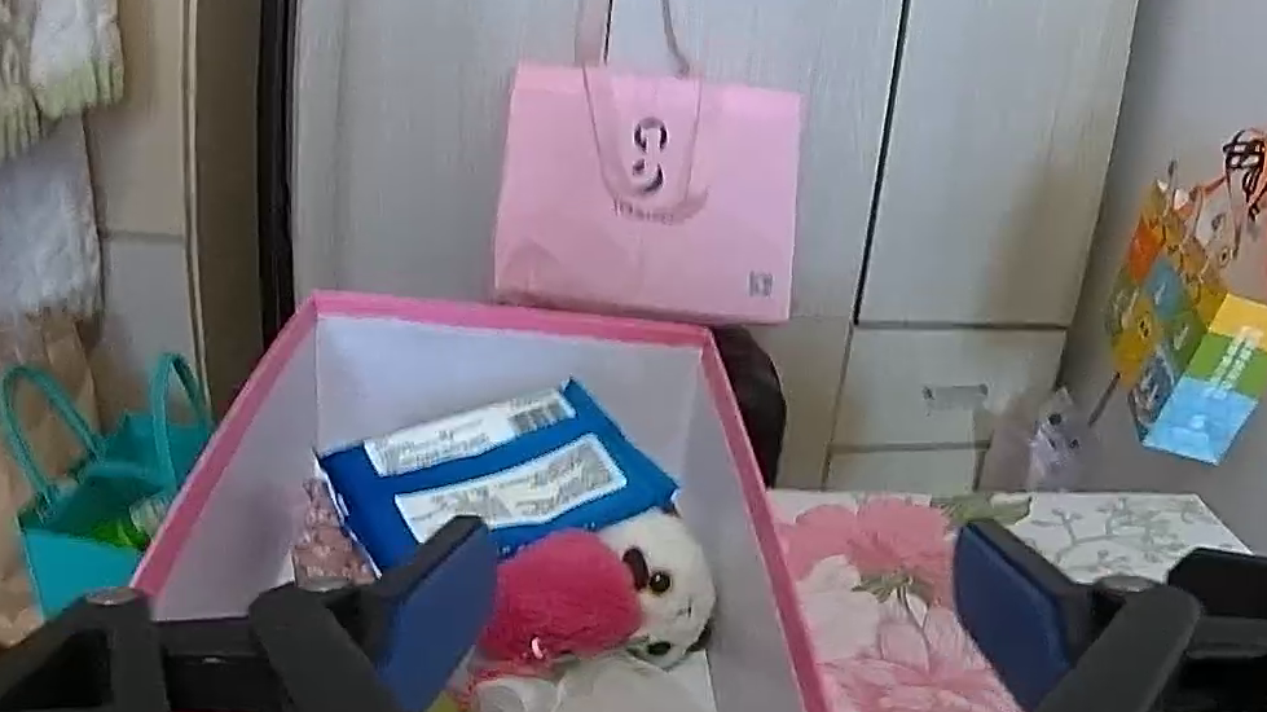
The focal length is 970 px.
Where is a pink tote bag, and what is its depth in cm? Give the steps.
Location: (650, 196)
Edge pixels: (508, 109), (799, 140)
Size in pixels = sqrt((799 - 508)**2 + (140 - 109)**2) = 293 px
Physical size ~ 31.3 cm
Distance from the camera = focal length * physical size / size in pixels = 970 * 31.3 / 293 = 103.6 cm
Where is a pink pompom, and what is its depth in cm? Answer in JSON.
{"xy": [563, 593], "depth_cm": 32.5}
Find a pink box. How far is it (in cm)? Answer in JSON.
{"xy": [355, 365], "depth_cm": 46.6}
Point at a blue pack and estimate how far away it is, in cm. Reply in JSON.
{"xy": [535, 465], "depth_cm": 38.4}
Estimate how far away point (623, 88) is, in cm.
101.4
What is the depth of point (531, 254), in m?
0.979
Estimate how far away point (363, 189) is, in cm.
105.5
